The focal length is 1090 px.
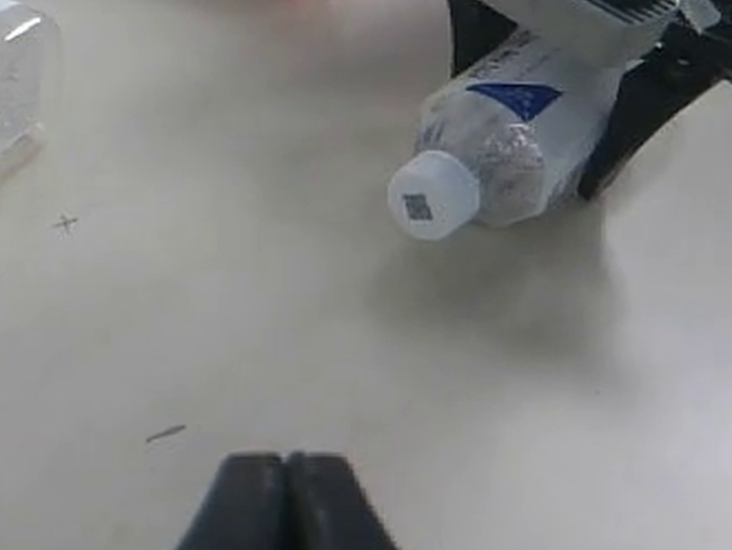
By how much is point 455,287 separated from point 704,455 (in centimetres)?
10.4

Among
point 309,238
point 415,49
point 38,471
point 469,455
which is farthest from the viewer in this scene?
point 415,49

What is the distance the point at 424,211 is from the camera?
401 mm

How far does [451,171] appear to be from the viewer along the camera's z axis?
399 millimetres

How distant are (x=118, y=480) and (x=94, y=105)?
0.643 feet

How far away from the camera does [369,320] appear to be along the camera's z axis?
397mm

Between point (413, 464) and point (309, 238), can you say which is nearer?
point (413, 464)

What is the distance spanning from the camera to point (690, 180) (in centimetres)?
49.4

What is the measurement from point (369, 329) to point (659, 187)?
0.17 metres

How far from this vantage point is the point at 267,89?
0.49 m

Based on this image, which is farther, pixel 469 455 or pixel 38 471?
pixel 469 455

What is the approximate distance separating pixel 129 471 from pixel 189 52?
24.0 centimetres

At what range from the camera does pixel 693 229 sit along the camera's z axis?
18.39 inches

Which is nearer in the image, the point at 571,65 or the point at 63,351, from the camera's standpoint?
the point at 63,351

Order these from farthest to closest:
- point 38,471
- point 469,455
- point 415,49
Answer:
point 415,49 → point 469,455 → point 38,471

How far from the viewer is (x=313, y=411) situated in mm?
362

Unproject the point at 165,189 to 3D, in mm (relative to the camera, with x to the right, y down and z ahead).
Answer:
(-80, -34, 431)

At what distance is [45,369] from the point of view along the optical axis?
355 millimetres

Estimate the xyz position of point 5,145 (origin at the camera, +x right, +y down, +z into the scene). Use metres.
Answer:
(-0.145, -0.052, 0.429)

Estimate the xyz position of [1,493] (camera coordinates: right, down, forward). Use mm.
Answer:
(-108, 65, 319)

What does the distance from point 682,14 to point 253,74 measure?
201 millimetres

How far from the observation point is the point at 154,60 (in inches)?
19.51

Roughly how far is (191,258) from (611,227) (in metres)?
0.17
